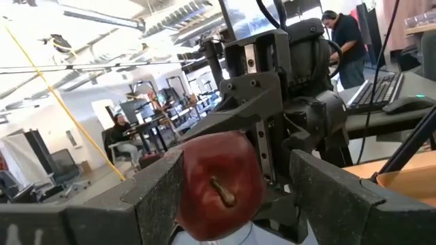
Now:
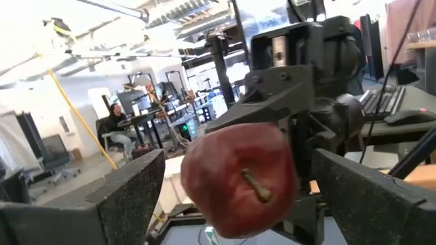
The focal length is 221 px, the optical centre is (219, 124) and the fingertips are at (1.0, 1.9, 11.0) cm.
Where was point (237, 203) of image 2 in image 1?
[204, 209]
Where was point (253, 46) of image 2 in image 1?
[227, 55]
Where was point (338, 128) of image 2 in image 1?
[316, 127]
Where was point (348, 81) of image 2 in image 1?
[329, 77]
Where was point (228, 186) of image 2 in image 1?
[196, 194]
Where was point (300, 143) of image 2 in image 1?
[277, 144]
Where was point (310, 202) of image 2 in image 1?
[287, 201]
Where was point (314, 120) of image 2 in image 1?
[289, 122]
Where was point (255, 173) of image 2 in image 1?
[222, 179]
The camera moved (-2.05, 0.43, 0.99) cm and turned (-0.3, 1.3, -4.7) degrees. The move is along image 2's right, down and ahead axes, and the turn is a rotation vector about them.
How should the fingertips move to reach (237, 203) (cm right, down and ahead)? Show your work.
In image 1: (204, 209)
Lens distortion: small
Without the rotation = (204, 209) rotated by (0.3, -1.3, 4.7) degrees = (192, 206)
Parallax in x = 192 - 237 = -45 px
Pixels from centre = 192 - 219 = -27 px
Depth = (focal length × move right - pixels from centre × move ahead) / parallax = (221 × (-2.05) - (-27) × 0.99) / (-45) = (-453.05 - (-26.73)) / (-45) = -426.32 / (-45) = 9.5 cm
Right of the camera = (x - centre x) × depth / focal length = (237 - 219) × 9.5 / 221 = 0.8 cm
Down from the camera = (y - centre y) × depth / focal length = (203 - 124) × 9.5 / 221 = 3.4 cm
From the fingertips = (right, down, depth) - fingertips = (0.8, 3.4, 9.5) - (1.0, 1.9, 11.0) = (-0.2, 1.5, -1.5) cm
Between the fingers? yes
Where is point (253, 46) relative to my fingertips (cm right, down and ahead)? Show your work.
In image 1: (227, 55)
Lens distortion: small
Without the rotation = (227, 55) rotated by (0.3, -1.3, 4.7) degrees = (228, 54)
Parallax in x = 228 - 253 = -25 px
Pixels from centre = 228 - 219 = 9 px
Depth = (focal length × move right - pixels from centre × move ahead) / parallax = (221 × (-2.05) - 9 × 0.99) / (-25) = (-453.05 - 8.91) / (-25) = -461.96 / (-25) = 18.5 cm
Right of the camera = (x - centre x) × depth / focal length = (253 - 219) × 18.5 / 221 = 2.8 cm
Down from the camera = (y - centre y) × depth / focal length = (46 - 124) × 18.5 / 221 = -6.5 cm
From the fingertips = (right, down, depth) - fingertips = (2.8, -6.5, 18.5) - (1.0, 1.9, 11.0) = (1.8, -8.4, 7.5) cm
Between the fingers? no
